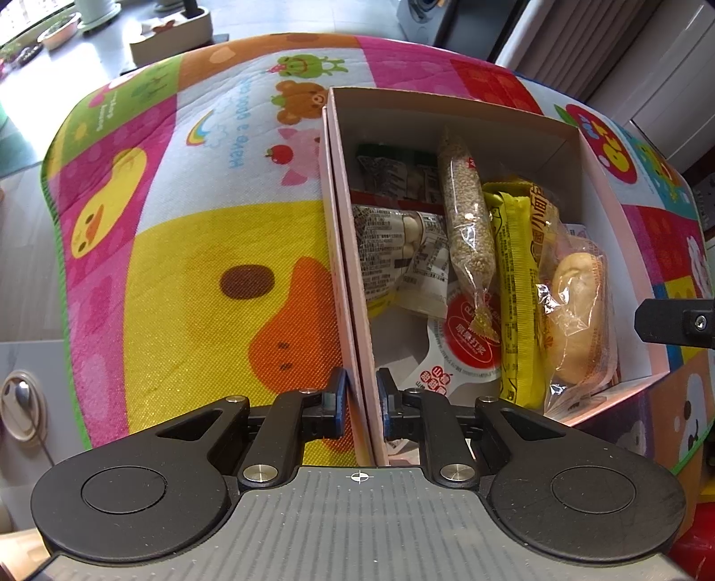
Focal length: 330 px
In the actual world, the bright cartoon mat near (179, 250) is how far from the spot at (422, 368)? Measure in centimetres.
16.3 centimetres
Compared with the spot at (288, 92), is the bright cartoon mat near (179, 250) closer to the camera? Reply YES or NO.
YES
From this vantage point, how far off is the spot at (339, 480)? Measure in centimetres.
5.9 centimetres
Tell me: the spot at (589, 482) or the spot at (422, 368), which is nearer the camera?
the spot at (589, 482)
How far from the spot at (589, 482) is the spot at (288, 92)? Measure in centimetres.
30.7 centimetres
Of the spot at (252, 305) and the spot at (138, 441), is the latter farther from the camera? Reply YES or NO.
NO
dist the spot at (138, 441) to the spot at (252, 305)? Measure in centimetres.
12.5 centimetres
